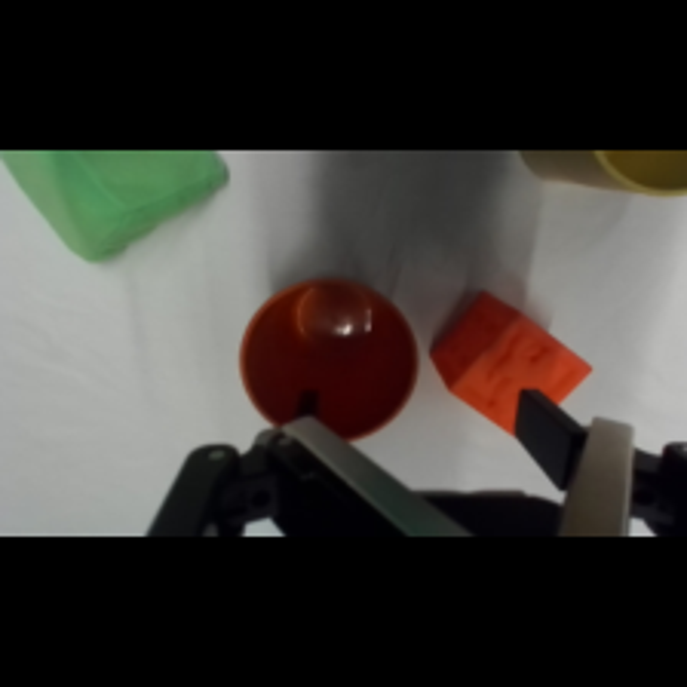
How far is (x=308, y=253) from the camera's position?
0.753 feet

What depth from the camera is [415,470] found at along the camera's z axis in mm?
281

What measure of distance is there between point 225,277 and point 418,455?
18.5 cm

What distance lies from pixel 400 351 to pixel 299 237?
0.318 feet

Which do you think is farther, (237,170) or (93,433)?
(93,433)

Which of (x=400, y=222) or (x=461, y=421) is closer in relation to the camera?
(x=400, y=222)

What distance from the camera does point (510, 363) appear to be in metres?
0.20

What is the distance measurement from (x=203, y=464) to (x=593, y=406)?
269 mm

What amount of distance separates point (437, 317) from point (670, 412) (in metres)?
0.18

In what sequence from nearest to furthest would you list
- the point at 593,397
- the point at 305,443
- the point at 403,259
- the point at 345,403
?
the point at 305,443
the point at 345,403
the point at 403,259
the point at 593,397

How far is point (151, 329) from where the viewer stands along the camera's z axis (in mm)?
246

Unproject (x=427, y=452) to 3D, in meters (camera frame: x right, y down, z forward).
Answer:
(0.062, 0.078, 0.275)

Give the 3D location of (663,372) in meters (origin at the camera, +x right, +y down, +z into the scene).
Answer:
(0.218, 0.017, 0.254)

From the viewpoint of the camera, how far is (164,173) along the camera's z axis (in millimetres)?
191

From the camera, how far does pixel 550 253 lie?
0.23 meters

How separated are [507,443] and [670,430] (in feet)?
0.38

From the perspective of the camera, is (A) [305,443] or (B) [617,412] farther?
(B) [617,412]

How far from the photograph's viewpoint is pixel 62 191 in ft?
0.60

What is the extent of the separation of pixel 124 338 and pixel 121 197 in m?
0.10

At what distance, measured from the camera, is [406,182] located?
21.7 centimetres

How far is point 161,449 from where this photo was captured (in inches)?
10.84

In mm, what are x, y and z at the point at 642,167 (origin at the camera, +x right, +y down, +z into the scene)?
(146, -89, 182)

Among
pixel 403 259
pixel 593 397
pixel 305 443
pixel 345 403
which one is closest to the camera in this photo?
pixel 305 443
